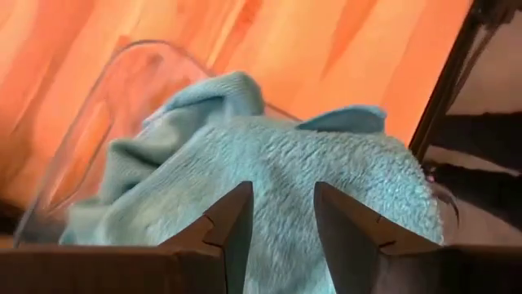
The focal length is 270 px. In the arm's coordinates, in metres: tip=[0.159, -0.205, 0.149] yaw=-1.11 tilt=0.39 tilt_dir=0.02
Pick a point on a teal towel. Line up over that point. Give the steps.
Teal towel: pixel (269, 164)
Spot straight below the gripper: (269, 184)
Error right in the picture ≈ 0.001 m
Error up in the picture ≈ 0.011 m
Picture right, in the arm's axes = (cos(yaw), sin(yaw)) = (cos(-1.11), sin(-1.11)) = (0.445, -0.896)
Picture up, in the arm's axes = (-sin(yaw), cos(yaw)) = (0.896, 0.445)
Move = error right × picture right + error up × picture up = 0.001 × (0.445, -0.896) + 0.011 × (0.896, 0.445) = (0.010, 0.004) m
Goal = tip + move = (0.159, -0.205) + (0.010, 0.004) = (0.169, -0.201) m
Length of the move = √(0.010² + 0.004²) = 0.011 m
Lined up already (within 0.02 m)? 0.011 < 0.02, so yes
